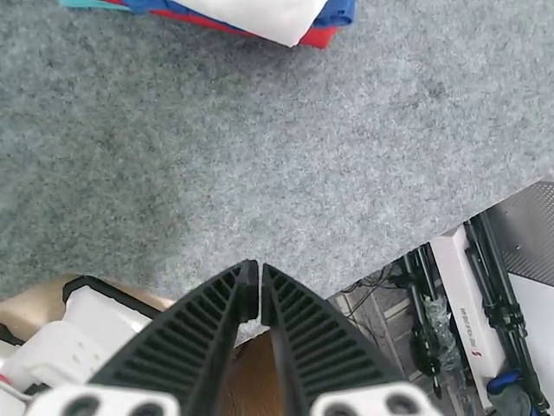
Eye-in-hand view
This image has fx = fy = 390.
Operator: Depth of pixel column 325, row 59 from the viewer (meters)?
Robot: 0.248
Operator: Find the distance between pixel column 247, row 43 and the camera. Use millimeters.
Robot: 232
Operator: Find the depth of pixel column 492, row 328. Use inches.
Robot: 43.8
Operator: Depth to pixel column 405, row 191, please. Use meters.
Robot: 0.283
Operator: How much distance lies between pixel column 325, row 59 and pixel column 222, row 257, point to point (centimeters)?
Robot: 14.2
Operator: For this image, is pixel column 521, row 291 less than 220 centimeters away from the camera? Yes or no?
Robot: yes
